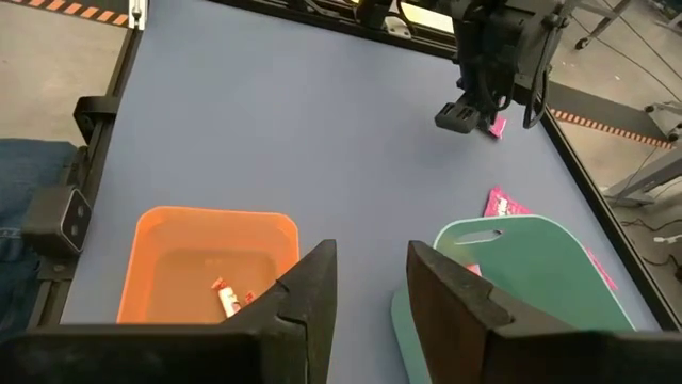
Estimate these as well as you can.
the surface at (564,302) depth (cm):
35
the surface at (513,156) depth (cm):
60
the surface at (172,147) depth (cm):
38
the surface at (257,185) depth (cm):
40
